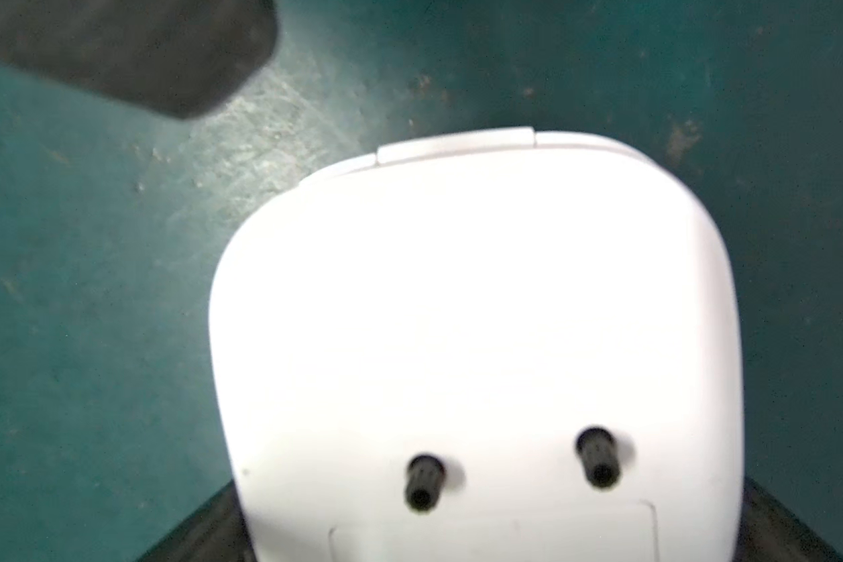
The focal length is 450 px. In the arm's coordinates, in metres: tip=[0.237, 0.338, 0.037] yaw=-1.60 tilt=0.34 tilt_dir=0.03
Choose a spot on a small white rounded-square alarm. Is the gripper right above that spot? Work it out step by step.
Small white rounded-square alarm: at (474, 329)
Going straight down, the gripper lands at: (496, 430)
Offset right in the picture ~ -0.005 m
Offset up in the picture ~ 0.041 m
Picture right, in the arm's axes = (cos(yaw), sin(yaw)) = (cos(-1.60), sin(-1.60)) = (-0.029, -1.000)
Picture up, in the arm's axes = (-sin(yaw), cos(yaw)) = (1.000, -0.029)
Move = offset right * picture right + offset up * picture up = -0.005 * (-0.029, -1.000) + 0.041 * (1.000, -0.029) = (0.041, 0.004) m
Goal = tip + move = (0.237, 0.338) + (0.041, 0.004) = (0.278, 0.342) m
Length of the move = sqrt(0.041**2 + 0.004**2) = 0.041 m
Lined up (within 0.02 m)? 0.041 >= 0.02, so no
